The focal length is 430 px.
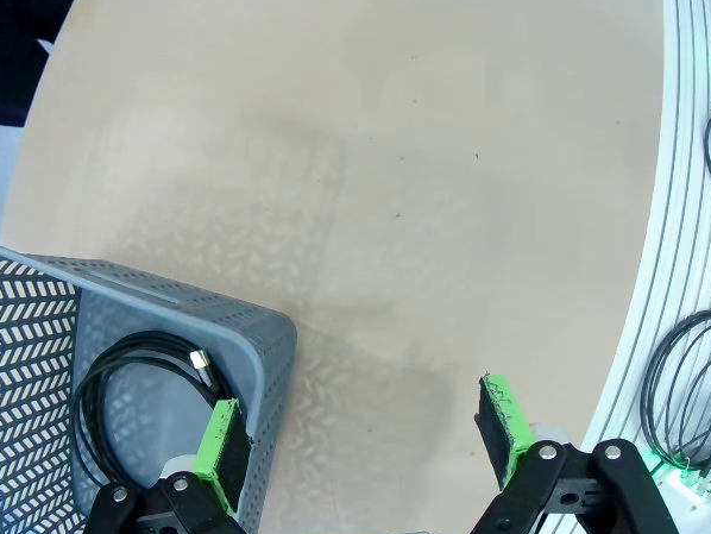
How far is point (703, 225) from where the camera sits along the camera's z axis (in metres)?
0.437

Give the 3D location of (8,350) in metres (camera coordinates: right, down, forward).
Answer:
(-0.265, 0.064, 0.248)

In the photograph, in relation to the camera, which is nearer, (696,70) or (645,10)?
(645,10)

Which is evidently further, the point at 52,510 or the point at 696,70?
the point at 696,70

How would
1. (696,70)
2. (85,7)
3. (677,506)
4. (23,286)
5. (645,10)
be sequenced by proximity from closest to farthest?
(23,286)
(645,10)
(85,7)
(677,506)
(696,70)

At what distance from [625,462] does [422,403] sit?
0.249m

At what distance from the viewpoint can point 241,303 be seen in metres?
0.307

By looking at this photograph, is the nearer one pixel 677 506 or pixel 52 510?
pixel 52 510

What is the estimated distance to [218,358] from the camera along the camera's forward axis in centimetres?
32.8

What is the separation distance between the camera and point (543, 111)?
0.307 meters

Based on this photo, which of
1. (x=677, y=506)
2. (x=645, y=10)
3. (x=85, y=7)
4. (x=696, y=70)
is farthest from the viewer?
(x=696, y=70)

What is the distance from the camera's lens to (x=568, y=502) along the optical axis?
8.7cm

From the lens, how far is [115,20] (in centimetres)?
32.4

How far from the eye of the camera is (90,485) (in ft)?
1.116

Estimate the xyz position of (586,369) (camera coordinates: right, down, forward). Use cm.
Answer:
(19.0, 8.4, 31.3)

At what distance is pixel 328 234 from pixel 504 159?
0.147 metres

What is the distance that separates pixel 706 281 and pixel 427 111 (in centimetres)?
45.6

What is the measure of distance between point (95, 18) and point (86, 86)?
3.08 inches

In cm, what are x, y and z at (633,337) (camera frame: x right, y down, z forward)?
(34.3, 8.7, 45.1)

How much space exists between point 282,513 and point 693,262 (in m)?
0.564

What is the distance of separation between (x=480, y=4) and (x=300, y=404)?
0.363m

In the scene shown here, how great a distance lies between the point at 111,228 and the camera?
0.331 m

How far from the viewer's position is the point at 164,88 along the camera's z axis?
0.324 metres
